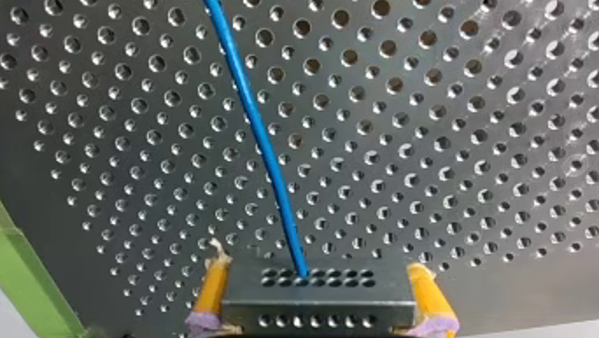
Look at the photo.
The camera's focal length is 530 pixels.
Q1. Say which is nearer to the lens: the grey connector block seen at (319, 291) or the spot at pixel (482, 247).
A1. the grey connector block seen at (319, 291)

Q2. Range to the spot at pixel (549, 207)? Roughly is fine.
A2. 31 centimetres

Q3. For this image, is the spot at pixel (7, 305) less than 53 centimetres away from the camera? (yes/no)
A3. yes

Q4. Measure the straight-line distance from the grey connector block seen at (319, 291) to the spot at pixel (0, 147). Roughly is fine.
A4. 28 centimetres

Q5. What's the depth to the spot at pixel (132, 41)? Roughly is fine.
A5. 28 centimetres

Q6. Estimate depth: the spot at pixel (0, 147). Roughly is fine.
A6. 32 centimetres

